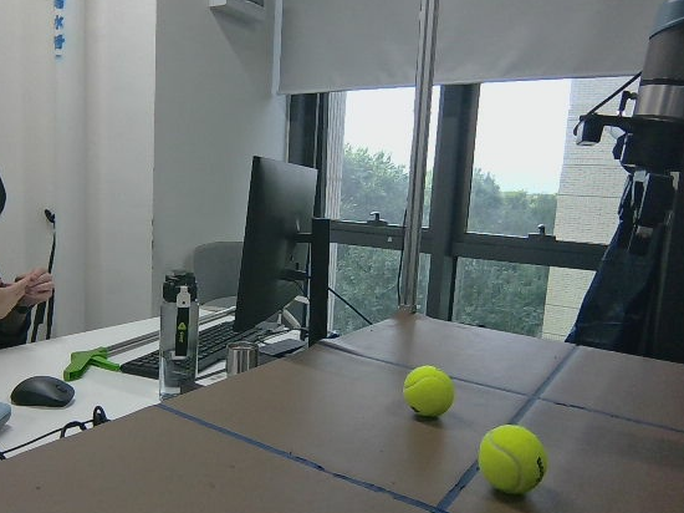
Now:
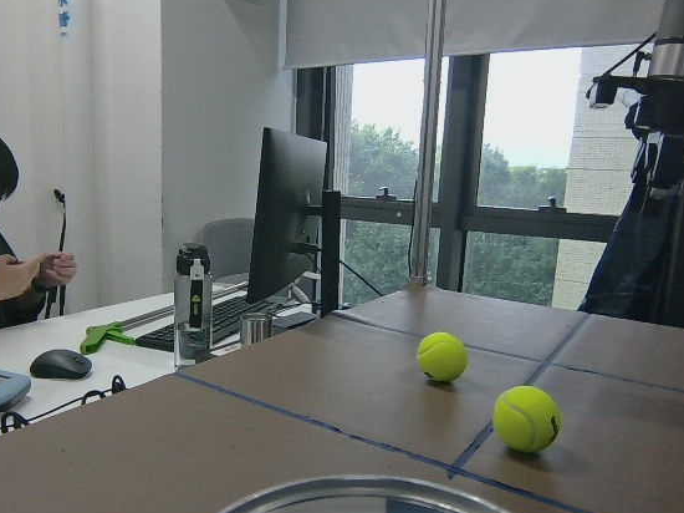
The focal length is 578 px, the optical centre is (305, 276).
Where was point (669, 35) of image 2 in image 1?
[654, 76]
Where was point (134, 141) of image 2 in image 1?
[127, 163]
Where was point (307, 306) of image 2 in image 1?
[296, 333]
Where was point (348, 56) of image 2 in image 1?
[341, 83]
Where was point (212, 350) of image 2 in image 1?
[197, 379]
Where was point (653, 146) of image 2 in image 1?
[639, 184]
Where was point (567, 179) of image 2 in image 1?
[557, 205]
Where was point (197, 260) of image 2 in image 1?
[183, 287]
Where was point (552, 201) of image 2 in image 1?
[542, 228]
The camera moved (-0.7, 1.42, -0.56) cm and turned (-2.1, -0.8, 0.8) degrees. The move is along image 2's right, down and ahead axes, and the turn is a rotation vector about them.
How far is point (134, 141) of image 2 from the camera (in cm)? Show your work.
In image 1: (127, 163)
Lens distortion: small
Corrected for the turn = (127, 163) rotated by (2.1, 0.8, -0.8) degrees = (133, 144)
Parallax in y = 144 - 141 = 3 px, too small to triangulate
Depth by eye: about 238.2 cm
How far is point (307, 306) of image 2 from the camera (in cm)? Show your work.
In image 1: (296, 333)
Lens distortion: small
Corrected for the turn = (296, 333) rotated by (2.1, 0.8, -0.8) degrees = (305, 312)
Parallax in y = 312 - 306 = 6 px, too small to triangulate
Depth by eye: about 153.5 cm
